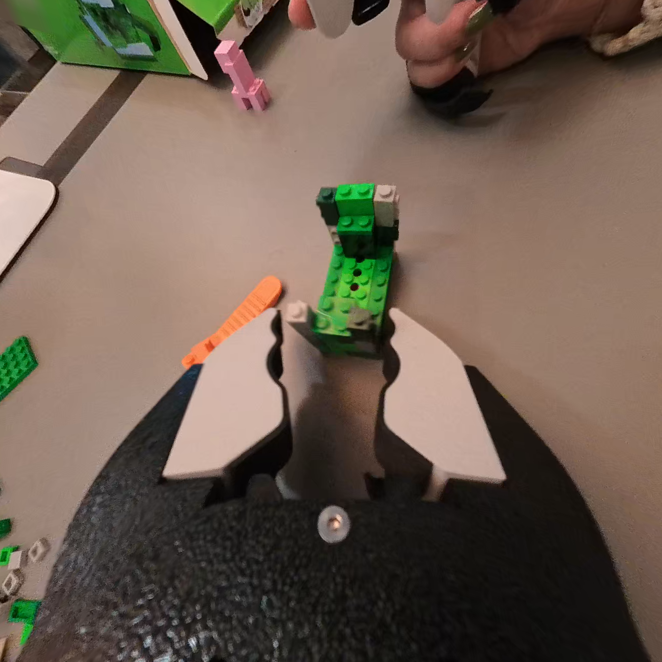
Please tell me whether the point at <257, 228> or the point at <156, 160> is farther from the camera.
the point at <156, 160>
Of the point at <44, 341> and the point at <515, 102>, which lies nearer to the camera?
the point at <515, 102>
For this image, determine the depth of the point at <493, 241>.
0.147 m
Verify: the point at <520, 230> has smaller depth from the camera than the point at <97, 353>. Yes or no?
yes
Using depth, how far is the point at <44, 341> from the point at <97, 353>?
0.056 m
